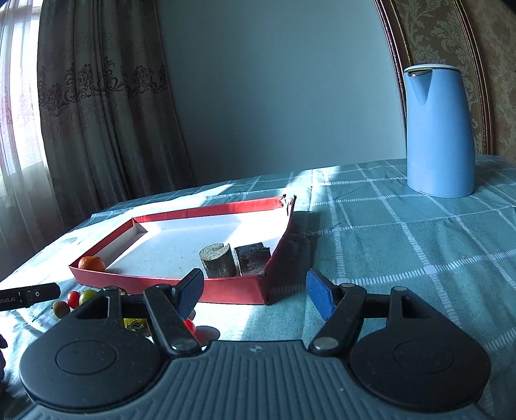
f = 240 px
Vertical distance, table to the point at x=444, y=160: 6 cm.
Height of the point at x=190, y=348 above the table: 10 cm.
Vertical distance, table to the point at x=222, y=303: 0 cm.
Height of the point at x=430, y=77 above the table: 20 cm.
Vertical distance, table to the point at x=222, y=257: 3 cm.
